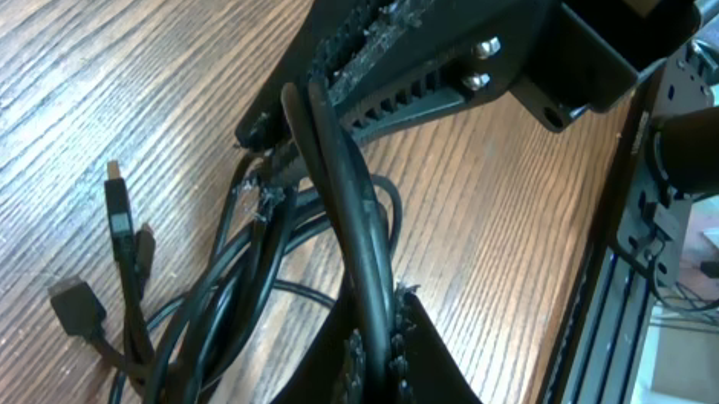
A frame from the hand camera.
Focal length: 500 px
**Question:** length the small black plug near (77,306) please
A) 2.7 cm
B) 5.2 cm
**Answer:** A

